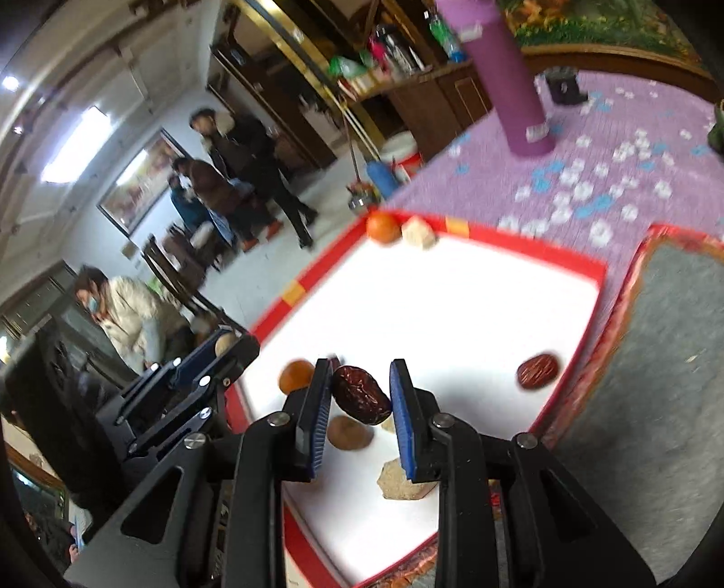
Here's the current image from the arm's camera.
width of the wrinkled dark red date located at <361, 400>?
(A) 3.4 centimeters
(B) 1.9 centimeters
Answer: (B) 1.9 centimeters
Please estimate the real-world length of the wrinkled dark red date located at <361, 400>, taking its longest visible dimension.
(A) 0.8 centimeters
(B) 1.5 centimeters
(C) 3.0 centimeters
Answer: (C) 3.0 centimeters
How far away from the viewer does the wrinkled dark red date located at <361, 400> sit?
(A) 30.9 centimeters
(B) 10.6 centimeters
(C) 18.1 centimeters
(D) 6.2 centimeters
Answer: (B) 10.6 centimeters
